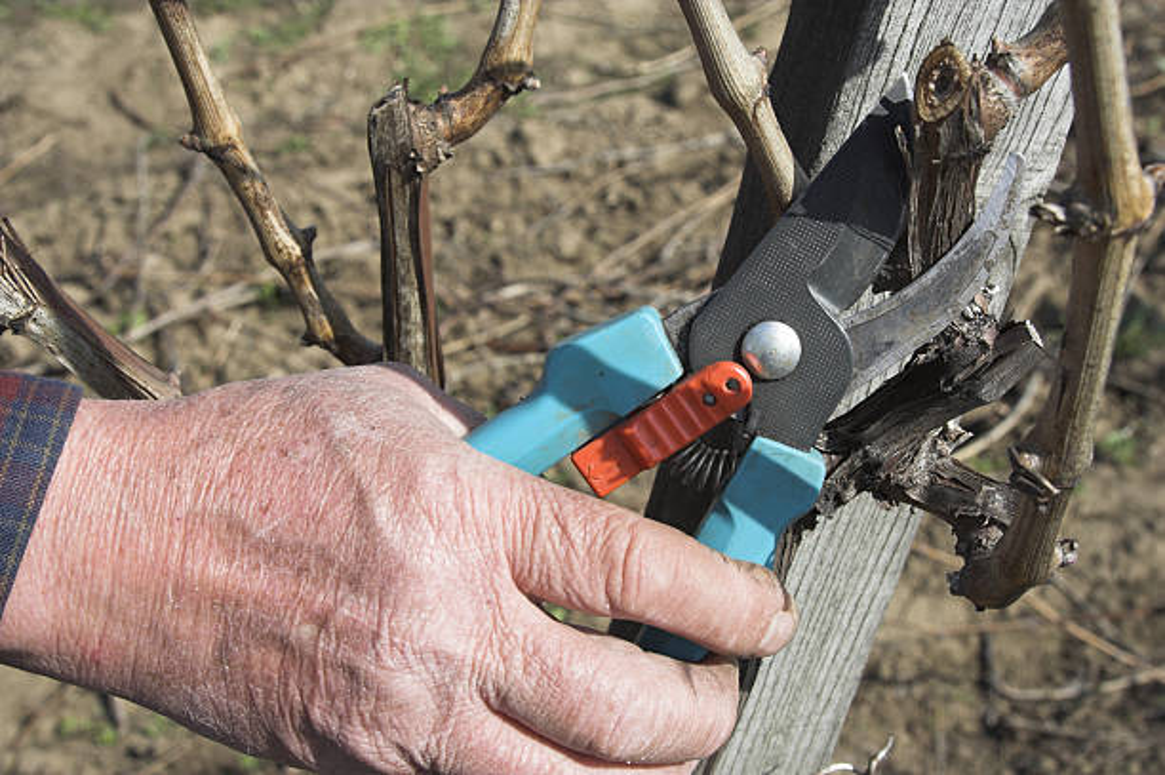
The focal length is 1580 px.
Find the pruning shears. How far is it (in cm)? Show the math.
Location: (760, 353)
Edge pixels: (594, 484), (1017, 158)
Size in pixels = √((1017 - 594)² + (484 - 158)²) = 534 px
Real size ≈ 12.3 cm
Depth = focal length × real size / size in pixels = 1580 × 12.3 / 534 = 36.4 cm
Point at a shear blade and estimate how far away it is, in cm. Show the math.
Location: (937, 286)
Edge pixels: (853, 377), (1023, 158)
Size in pixels = √((1023 - 853)² + (377 - 158)²) = 277 px
Real size ≈ 6.1 cm
Depth = focal length × real size / size in pixels = 1580 × 6.1 / 277 = 34.8 cm
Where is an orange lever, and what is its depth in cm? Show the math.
Location: (663, 427)
Edge pixels: (583, 476), (747, 374)
Size in pixels = √((747 - 583)² + (476 - 374)²) = 193 px
Real size ≈ 4.5 cm
Depth = focal length × real size / size in pixels = 1580 × 4.5 / 193 = 36.8 cm
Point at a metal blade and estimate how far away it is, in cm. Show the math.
Location: (815, 277)
Edge pixels: (758, 429), (903, 82)
Size in pixels = √((903 - 758)² + (429 - 82)²) = 376 px
Real size ≈ 8.5 cm
Depth = focal length × real size / size in pixels = 1580 × 8.5 / 376 = 35.7 cm
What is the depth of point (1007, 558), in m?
0.344
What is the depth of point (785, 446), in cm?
36.3
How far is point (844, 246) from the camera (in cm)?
35.3
